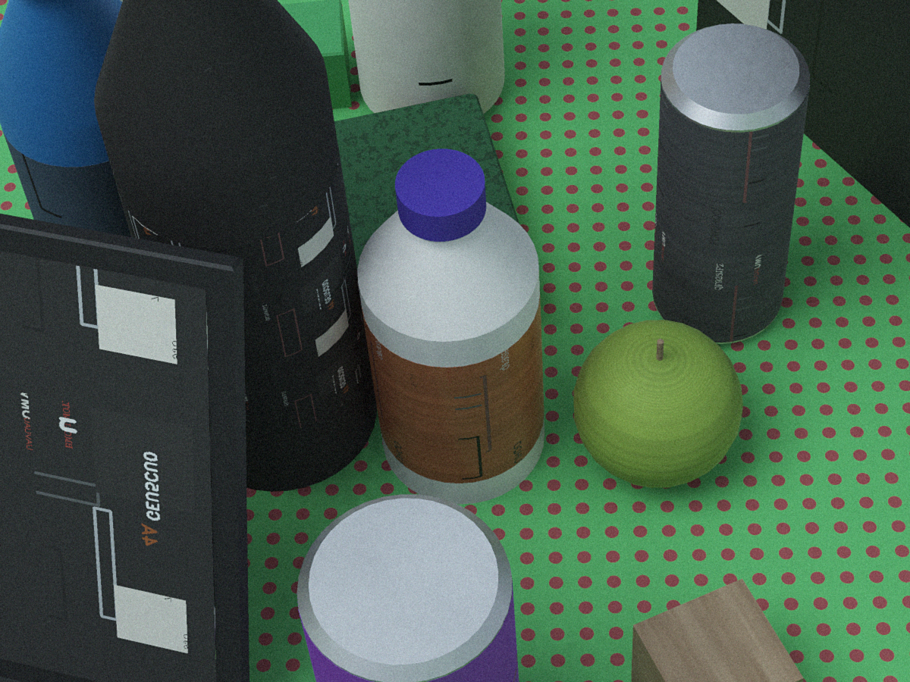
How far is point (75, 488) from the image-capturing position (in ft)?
2.133

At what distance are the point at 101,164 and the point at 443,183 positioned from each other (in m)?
0.138

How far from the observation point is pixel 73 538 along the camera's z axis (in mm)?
662

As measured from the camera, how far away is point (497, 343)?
68.0 cm

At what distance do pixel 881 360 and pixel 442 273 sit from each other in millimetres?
216

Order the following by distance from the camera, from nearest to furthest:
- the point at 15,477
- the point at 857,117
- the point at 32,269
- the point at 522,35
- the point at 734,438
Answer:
the point at 32,269
the point at 15,477
the point at 734,438
the point at 857,117
the point at 522,35

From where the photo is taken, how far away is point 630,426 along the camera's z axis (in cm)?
71.4

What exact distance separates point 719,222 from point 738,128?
5.1cm

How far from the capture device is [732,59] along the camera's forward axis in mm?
703

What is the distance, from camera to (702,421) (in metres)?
0.714

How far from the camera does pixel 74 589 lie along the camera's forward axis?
675 mm

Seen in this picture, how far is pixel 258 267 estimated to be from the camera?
2.145ft

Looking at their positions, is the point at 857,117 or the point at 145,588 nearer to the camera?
the point at 145,588

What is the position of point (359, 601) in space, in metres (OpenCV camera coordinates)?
(-0.029, 0.079, 0.593)

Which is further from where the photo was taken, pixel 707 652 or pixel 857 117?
pixel 857 117

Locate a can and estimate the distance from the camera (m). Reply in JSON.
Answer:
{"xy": [727, 178], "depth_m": 0.708}

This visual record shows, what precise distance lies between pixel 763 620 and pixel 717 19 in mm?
313

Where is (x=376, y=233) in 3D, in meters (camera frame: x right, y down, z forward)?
(-0.028, -0.038, 0.691)
